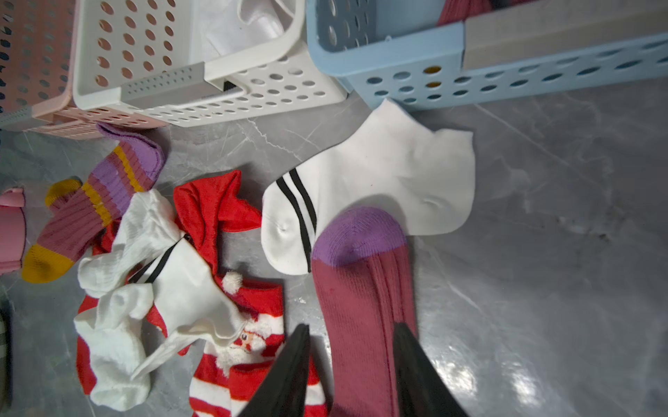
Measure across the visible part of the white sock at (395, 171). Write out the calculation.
True size ≈ 16.6 cm
Edges: (262, 210), (472, 150)
Size in the image = √((472 − 262)² + (210 − 150)²) = 218 px
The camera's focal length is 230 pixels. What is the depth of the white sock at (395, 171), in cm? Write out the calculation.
Depth = focal length × true size / size in the image = 230 × 16.6 / 218 = 17.5 cm
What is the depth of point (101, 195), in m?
0.286
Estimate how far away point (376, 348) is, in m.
0.161
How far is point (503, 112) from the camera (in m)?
0.152
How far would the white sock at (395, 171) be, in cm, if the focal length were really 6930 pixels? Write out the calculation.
Depth = focal length × true size / size in the image = 6930 × 16.6 / 218 = 527.7 cm
